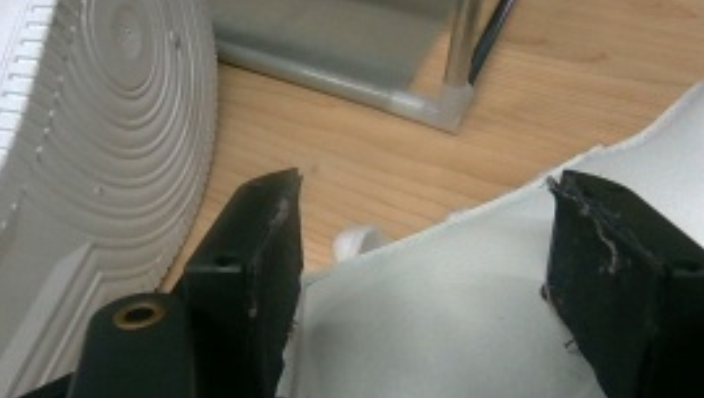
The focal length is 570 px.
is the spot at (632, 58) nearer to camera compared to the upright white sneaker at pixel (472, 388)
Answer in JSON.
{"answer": false}
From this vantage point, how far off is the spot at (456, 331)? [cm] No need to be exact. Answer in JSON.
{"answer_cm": 12}
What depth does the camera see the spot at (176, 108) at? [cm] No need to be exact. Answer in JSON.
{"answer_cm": 22}
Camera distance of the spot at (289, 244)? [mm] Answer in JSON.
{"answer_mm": 95}
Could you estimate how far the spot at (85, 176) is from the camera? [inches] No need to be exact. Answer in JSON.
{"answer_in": 7}
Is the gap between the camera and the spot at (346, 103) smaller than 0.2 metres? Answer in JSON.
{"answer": false}
